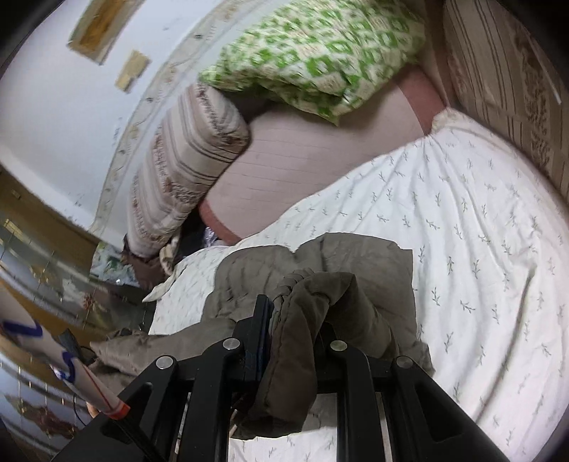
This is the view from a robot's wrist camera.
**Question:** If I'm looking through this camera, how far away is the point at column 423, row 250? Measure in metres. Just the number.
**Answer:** 0.293

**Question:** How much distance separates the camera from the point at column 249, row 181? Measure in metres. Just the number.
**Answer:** 0.577

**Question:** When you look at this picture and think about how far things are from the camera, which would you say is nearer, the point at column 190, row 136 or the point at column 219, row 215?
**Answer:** point at column 190, row 136

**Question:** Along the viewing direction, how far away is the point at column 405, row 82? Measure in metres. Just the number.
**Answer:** 0.332

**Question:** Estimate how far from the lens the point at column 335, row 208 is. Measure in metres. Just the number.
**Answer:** 0.478

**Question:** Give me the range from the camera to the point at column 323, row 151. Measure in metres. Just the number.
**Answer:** 0.480

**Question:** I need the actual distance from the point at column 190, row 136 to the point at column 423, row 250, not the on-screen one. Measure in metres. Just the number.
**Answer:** 0.570

